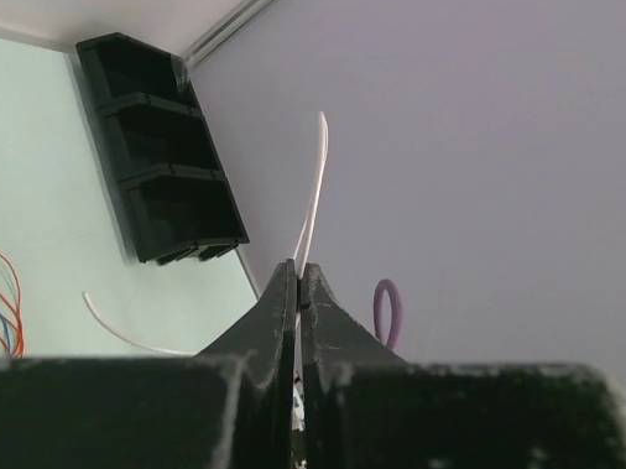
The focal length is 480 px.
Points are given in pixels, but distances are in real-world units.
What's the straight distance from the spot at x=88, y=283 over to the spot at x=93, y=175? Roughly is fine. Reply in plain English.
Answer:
Around 17 centimetres, point to point.
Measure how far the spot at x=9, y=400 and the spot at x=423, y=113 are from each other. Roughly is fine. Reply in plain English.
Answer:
About 79 centimetres apart.
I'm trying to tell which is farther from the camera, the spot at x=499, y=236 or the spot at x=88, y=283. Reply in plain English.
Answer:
The spot at x=499, y=236, by depth.
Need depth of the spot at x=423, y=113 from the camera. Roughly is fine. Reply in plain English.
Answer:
About 77 centimetres from the camera.
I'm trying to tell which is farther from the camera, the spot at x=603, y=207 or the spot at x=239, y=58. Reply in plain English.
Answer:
My answer is the spot at x=239, y=58.
